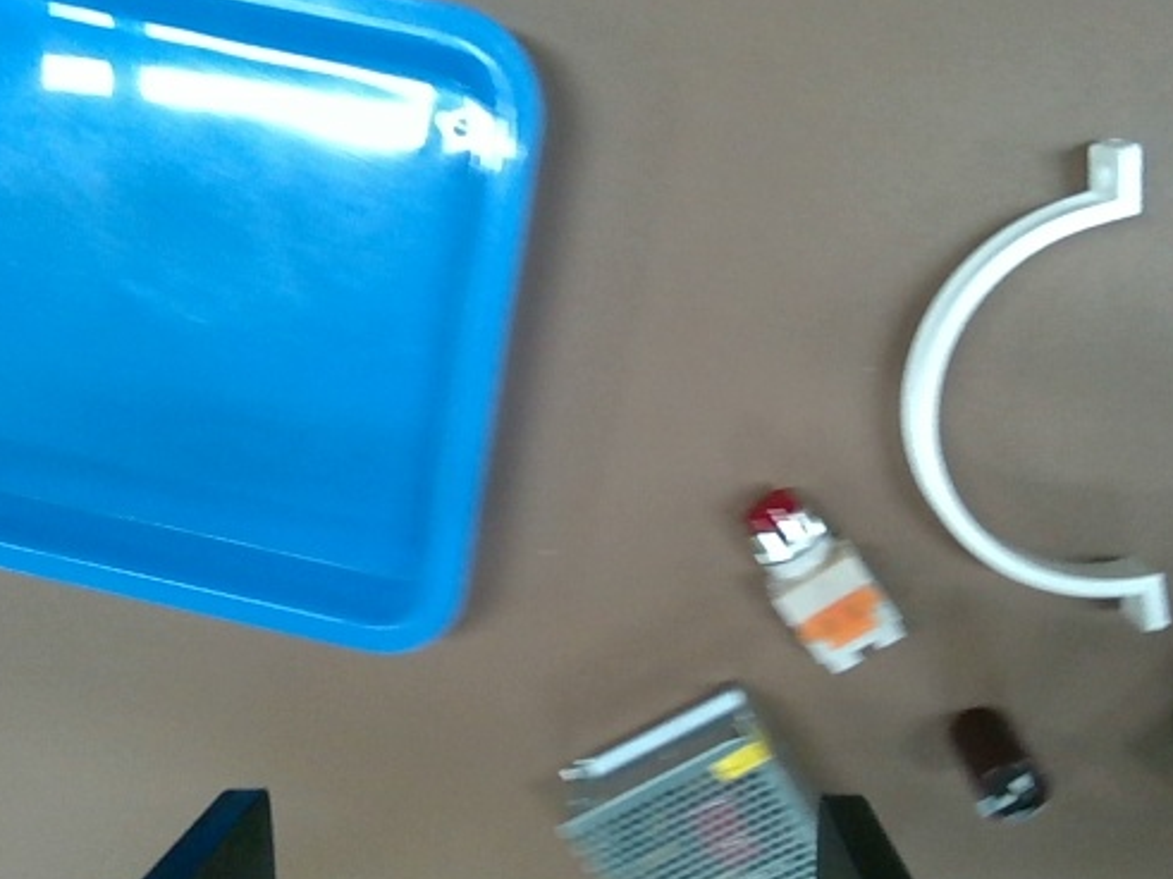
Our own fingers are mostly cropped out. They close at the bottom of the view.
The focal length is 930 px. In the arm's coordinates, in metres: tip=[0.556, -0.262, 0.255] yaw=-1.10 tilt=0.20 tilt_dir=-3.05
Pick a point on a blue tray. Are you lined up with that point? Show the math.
Blue tray: at (177, 211)
Where the gripper would land: (620, 482)
Offset right in the image ≈ -0.185 m
Offset up in the image ≈ 0.119 m
Image right, in the arm's axes = (cos(yaw), sin(yaw)) = (cos(-1.10), sin(-1.10)) = (0.454, -0.891)
Image up, in the arm's axes = (-sin(yaw), cos(yaw)) = (0.891, 0.454)
Move = offset right * image right + offset up * image up = -0.185 * (0.454, -0.891) + 0.119 * (0.891, 0.454) = (0.022, 0.219) m
Target = tip + move = (0.556, -0.262) + (0.022, 0.219) = (0.578, -0.043) m
Length of the move = sqrt(0.022^2 + 0.219^2) = 0.220 m
Lined up (within 0.02 m)? 0.220 >= 0.02, so no
